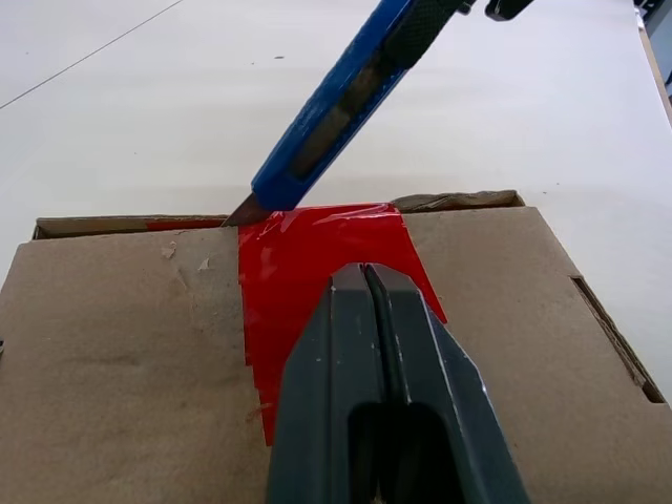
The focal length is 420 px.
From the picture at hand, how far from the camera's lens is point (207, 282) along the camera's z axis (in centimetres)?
10.3

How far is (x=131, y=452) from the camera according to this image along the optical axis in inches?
3.15

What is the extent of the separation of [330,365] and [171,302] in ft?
0.18

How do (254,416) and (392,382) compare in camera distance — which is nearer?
(392,382)

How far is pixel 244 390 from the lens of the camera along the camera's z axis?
87 mm

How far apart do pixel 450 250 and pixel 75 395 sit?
9.4cm

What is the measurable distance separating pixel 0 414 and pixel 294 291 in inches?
2.52

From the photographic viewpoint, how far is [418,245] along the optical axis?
11.1cm

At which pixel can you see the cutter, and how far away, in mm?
[336, 106], 95 mm

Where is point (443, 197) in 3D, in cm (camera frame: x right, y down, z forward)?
(3.5, -1.8, 13.4)

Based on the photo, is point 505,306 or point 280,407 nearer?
point 280,407

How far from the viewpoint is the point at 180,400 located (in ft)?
0.28

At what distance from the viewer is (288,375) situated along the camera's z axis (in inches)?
2.70

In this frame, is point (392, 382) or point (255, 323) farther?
point (255, 323)

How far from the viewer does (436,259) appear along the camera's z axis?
0.11 m

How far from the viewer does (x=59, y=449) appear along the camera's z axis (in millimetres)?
79

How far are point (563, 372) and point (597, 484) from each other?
0.03m

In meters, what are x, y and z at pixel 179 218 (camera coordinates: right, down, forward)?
(-0.047, -0.010, 0.123)

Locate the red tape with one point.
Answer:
(305,263)
